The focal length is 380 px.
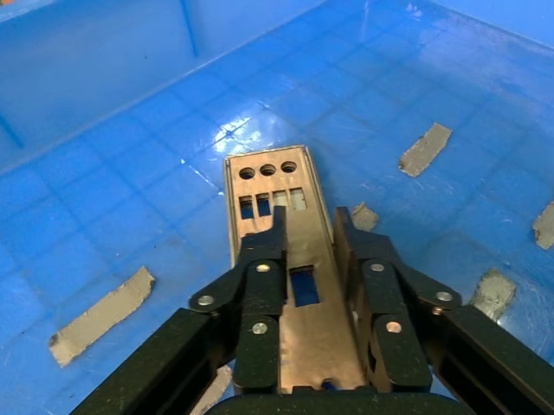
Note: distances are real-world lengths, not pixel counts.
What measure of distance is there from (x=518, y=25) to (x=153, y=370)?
1.025ft

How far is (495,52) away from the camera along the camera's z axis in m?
0.25

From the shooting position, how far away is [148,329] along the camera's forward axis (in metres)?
0.15

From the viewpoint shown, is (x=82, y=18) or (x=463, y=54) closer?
(x=82, y=18)

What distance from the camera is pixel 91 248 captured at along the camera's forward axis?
17.3cm

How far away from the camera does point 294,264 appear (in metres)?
0.16

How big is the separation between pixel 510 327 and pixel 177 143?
0.18 meters

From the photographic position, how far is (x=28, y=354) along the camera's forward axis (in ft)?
0.47

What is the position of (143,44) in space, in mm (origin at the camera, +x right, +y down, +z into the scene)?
(-76, -93, 217)

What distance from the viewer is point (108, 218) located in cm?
18.2

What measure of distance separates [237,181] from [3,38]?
0.12 metres

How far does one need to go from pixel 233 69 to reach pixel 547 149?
19.2 cm

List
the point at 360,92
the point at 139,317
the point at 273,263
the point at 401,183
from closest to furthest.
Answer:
the point at 273,263 → the point at 139,317 → the point at 401,183 → the point at 360,92

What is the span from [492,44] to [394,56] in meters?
0.07

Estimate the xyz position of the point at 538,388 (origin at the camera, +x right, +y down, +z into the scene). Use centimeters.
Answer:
(5.2, 3.6, 7.3)

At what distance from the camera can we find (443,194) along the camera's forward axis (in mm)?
183

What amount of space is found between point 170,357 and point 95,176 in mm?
143

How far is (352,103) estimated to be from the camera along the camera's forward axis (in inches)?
8.92

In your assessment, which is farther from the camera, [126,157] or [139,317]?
[126,157]

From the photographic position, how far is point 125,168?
0.661 feet

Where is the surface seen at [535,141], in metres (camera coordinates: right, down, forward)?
(0.142, -0.036, 0.202)

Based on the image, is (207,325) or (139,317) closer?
(207,325)

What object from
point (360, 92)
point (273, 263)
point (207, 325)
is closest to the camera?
point (207, 325)
